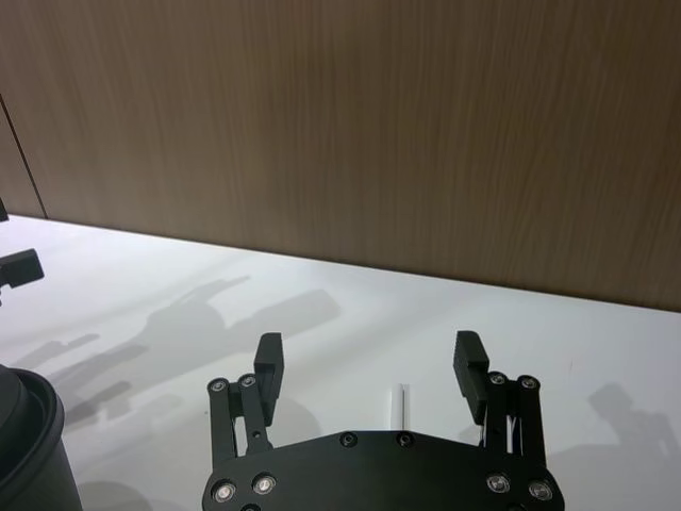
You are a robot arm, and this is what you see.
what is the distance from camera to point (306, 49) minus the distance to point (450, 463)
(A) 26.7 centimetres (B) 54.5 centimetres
(A) 26.7 centimetres
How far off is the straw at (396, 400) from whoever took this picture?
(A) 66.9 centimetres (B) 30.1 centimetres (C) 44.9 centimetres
(B) 30.1 centimetres
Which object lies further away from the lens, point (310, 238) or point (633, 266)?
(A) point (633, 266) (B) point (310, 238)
(B) point (310, 238)
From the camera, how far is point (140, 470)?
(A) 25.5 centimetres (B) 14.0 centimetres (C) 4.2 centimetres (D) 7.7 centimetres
(A) 25.5 centimetres
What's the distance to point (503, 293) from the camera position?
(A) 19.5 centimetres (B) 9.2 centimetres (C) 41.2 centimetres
(C) 41.2 centimetres
